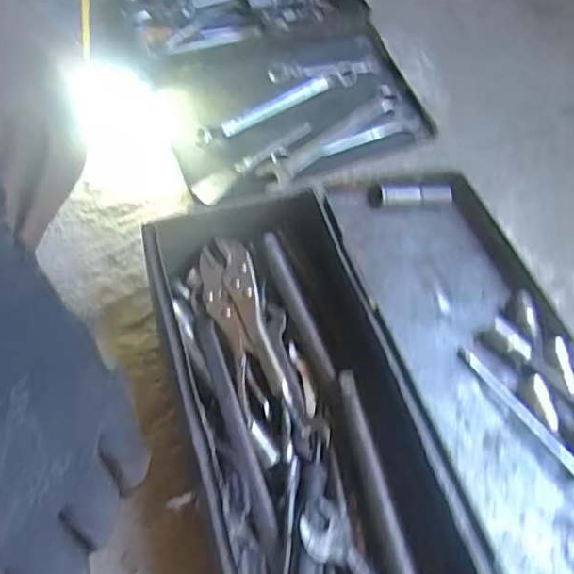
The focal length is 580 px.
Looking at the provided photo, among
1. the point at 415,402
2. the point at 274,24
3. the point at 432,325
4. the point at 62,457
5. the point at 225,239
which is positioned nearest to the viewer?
the point at 62,457

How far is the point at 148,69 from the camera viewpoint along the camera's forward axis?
76.3 centimetres

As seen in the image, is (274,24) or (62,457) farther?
(274,24)

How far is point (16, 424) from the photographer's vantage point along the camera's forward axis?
156 mm

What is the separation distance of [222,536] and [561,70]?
775 mm

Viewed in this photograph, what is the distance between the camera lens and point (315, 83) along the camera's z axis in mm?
759

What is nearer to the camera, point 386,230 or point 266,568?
point 266,568

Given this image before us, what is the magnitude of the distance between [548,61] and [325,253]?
51.7 centimetres

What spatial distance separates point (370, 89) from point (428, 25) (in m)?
0.158

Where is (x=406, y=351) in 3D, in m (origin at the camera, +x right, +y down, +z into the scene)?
(0.096, 0.051, 0.486)

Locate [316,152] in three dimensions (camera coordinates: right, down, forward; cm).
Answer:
(3.5, -16.8, 71.6)

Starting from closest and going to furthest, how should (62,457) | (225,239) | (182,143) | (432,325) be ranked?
(62,457) < (432,325) < (225,239) < (182,143)

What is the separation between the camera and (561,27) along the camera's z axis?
2.845 ft

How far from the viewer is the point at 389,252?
21.08 inches

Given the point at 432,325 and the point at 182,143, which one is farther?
the point at 182,143

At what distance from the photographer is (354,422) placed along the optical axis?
458 mm

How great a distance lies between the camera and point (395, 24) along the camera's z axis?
83.9cm

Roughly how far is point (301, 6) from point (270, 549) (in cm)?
71.4

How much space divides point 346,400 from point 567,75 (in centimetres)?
62.3

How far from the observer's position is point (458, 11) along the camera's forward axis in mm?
850

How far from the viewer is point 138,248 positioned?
0.646m

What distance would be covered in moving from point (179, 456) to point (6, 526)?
15.37 inches

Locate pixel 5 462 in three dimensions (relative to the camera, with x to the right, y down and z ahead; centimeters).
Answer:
(-7.6, 4.7, 15.5)
